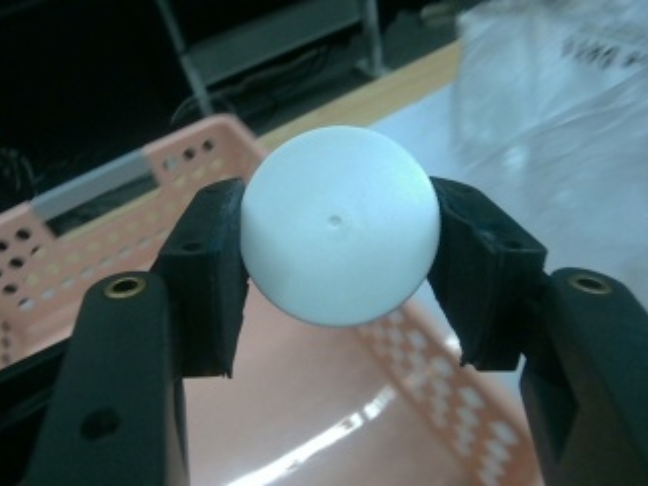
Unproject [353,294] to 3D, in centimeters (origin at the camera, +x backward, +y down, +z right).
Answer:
(-9.2, 1.1, 0.6)

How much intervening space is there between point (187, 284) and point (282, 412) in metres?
0.181

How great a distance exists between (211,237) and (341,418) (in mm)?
178

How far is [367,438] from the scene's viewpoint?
21.9 cm

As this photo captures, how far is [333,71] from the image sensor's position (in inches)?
76.45

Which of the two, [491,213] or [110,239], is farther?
[110,239]

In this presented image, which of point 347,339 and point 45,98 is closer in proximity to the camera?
point 347,339

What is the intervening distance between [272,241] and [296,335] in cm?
18.2

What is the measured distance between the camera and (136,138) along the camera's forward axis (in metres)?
1.657

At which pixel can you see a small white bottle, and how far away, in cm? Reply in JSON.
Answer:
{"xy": [339, 237], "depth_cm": 9.3}

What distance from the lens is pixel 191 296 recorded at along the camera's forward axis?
2.99 inches

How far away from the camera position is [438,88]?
1.536 ft

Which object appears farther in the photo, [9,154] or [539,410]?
[9,154]

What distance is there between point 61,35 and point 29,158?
454mm

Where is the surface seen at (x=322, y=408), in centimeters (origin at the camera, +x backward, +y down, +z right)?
(-23.3, 8.8, -0.1)

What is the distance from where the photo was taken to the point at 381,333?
21.2 cm

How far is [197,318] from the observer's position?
77mm

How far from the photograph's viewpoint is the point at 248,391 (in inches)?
9.74
